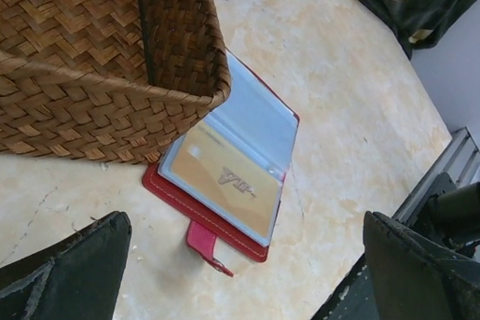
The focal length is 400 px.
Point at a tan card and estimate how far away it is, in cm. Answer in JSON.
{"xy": [210, 164], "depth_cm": 27.7}
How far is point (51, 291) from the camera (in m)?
0.090
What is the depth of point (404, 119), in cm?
56.5
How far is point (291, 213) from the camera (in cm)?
33.0
